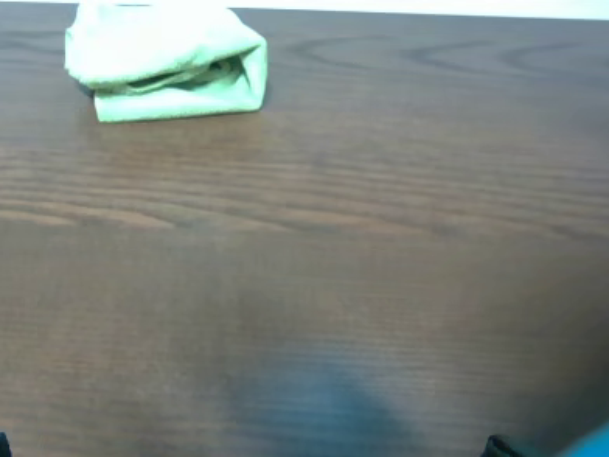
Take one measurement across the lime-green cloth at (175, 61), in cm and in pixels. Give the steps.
Physical size ≈ 14.5 cm
Edges: (66, 61), (266, 61)
Apparent size = 266 − 66 = 200 px
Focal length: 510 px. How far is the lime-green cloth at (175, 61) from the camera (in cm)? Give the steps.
Depth = focal length × physical size ÷ apparent size = 510 × 14.5 ÷ 200 = 37.0 cm
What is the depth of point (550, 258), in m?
0.304
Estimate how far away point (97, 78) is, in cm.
35.4
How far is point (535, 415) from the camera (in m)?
0.236
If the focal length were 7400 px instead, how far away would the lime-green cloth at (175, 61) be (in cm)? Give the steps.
Depth = focal length × physical size ÷ apparent size = 7400 × 14.5 ÷ 200 = 536.5 cm
